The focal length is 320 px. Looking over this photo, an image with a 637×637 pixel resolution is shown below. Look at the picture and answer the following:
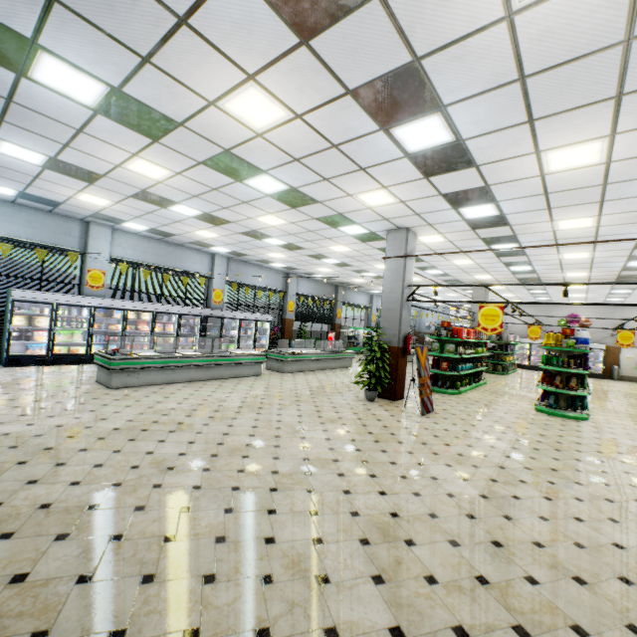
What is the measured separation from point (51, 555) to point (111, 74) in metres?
5.32

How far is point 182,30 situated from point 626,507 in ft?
25.4

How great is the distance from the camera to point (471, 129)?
4629 mm

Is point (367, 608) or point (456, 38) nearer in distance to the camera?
point (367, 608)

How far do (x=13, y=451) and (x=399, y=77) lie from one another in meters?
6.80

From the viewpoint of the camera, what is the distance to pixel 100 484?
3.59 m

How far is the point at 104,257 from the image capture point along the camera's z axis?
464 inches

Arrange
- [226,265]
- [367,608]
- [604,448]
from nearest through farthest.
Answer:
[367,608]
[604,448]
[226,265]

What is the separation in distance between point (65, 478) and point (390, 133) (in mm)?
6274

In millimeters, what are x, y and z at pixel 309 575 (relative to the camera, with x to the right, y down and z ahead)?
(-75, 2048, 2535)

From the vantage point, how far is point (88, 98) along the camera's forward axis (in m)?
4.64

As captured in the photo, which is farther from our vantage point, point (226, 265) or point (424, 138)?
point (226, 265)

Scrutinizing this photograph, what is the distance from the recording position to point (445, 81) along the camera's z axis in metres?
3.78

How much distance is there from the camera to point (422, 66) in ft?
11.8

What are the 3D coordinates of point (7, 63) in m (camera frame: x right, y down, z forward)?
(-3.99, -3.28, 4.09)

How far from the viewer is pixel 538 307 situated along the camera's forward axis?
78.7 ft

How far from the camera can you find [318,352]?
13.8m

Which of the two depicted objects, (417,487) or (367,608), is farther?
(417,487)

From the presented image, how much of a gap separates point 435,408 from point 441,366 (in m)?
2.86

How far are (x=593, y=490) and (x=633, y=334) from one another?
13433 millimetres

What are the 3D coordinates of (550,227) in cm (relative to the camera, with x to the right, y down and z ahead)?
(600, -235, 822)

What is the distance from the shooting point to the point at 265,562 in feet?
8.64

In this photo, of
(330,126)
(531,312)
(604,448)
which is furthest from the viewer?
(531,312)
